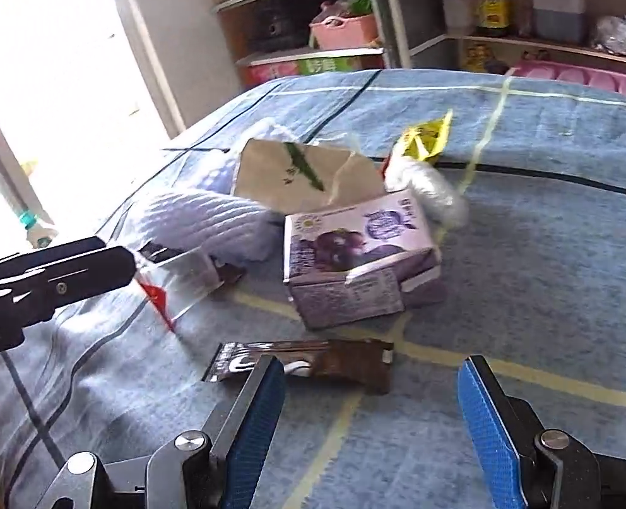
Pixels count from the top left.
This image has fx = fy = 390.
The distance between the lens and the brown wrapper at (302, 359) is 171 mm.
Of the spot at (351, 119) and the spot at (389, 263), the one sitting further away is the spot at (351, 119).
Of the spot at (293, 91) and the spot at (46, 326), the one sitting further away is the spot at (293, 91).
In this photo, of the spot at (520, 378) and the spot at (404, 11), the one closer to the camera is the spot at (520, 378).
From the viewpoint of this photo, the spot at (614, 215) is 180 mm away.
